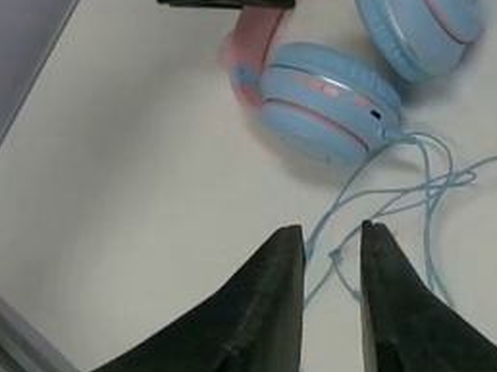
After a horizontal flip of this frame, like a selfie preview, where would the light-blue earcup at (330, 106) appear: left or right?
left
To look directly at the light-blue earcup, should a person facing the camera head-on turn right or left?
left
